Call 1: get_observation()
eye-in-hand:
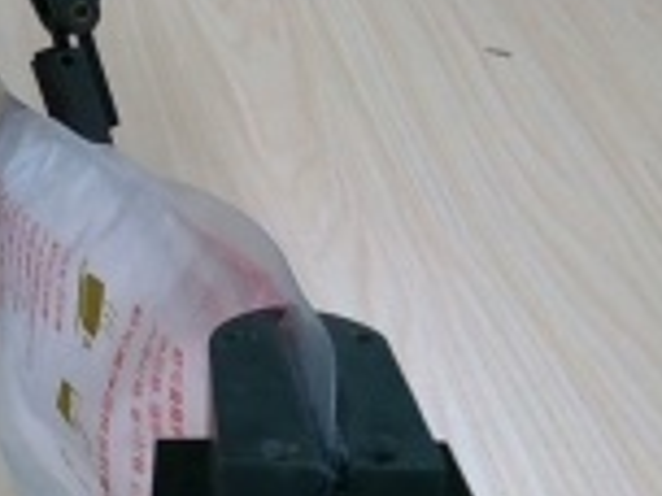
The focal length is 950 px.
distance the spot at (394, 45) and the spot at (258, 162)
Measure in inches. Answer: 4.9
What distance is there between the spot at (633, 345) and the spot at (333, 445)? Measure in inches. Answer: 14.1
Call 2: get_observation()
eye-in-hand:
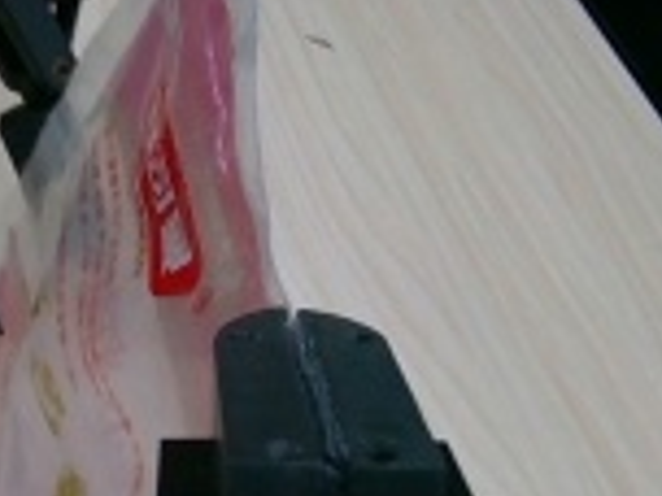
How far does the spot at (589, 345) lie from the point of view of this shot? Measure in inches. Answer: 17.7
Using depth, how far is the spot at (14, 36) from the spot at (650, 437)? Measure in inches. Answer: 13.0
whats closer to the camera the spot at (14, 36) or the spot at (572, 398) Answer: spot at (14, 36)
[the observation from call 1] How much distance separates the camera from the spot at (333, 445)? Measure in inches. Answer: 3.3
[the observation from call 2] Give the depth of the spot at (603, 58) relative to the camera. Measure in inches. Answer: 24.1
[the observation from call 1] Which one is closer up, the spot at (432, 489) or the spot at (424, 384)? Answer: spot at (432, 489)
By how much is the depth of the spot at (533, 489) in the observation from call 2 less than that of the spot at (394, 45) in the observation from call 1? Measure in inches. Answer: 5.8
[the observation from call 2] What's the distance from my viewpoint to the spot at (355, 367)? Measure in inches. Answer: 3.8
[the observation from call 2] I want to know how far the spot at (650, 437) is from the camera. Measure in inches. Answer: 17.0
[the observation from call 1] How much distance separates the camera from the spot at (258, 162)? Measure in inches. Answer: 17.8
